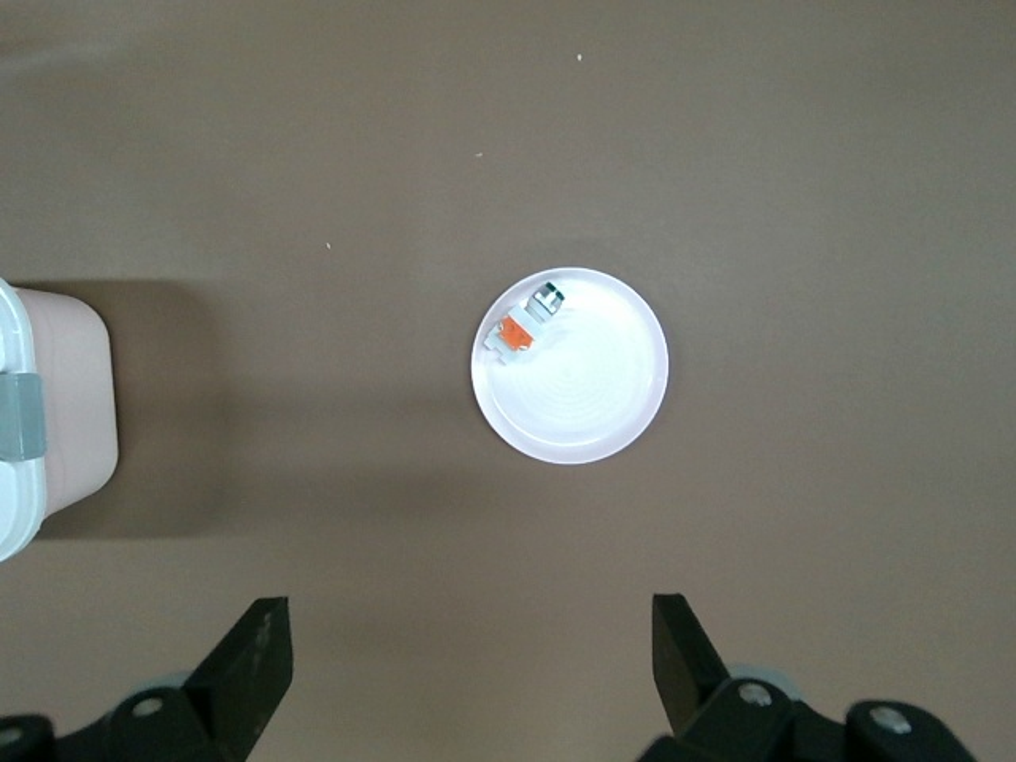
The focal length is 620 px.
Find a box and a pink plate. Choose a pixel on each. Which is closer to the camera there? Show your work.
Box: pixel (50, 413), depth ≈ 49.7 cm
Pink plate: pixel (588, 397), depth ≈ 59.5 cm
Compare the depths: 49.7 < 59.5
Closer: box
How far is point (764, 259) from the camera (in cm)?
58.2
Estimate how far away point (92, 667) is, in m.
0.631
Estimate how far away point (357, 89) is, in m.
0.577
